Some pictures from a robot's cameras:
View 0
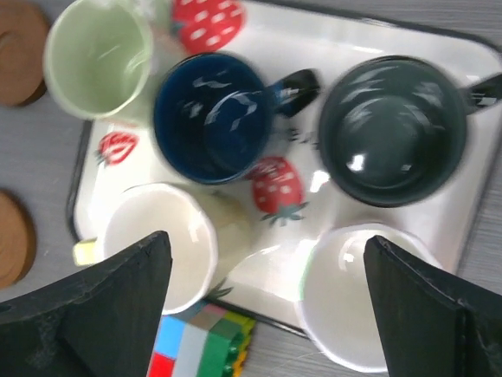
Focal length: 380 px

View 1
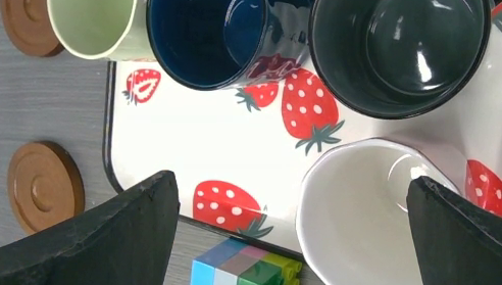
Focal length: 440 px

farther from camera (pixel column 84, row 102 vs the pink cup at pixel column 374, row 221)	pixel column 84, row 102
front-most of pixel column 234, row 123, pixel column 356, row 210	pixel column 356, row 210
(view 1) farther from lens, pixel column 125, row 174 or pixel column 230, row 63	pixel column 125, row 174
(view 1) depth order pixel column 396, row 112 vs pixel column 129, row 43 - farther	pixel column 129, row 43
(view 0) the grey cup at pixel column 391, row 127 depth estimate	0.290 meters
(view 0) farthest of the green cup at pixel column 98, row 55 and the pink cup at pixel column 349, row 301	the green cup
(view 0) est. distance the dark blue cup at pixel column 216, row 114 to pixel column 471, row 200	0.218 meters
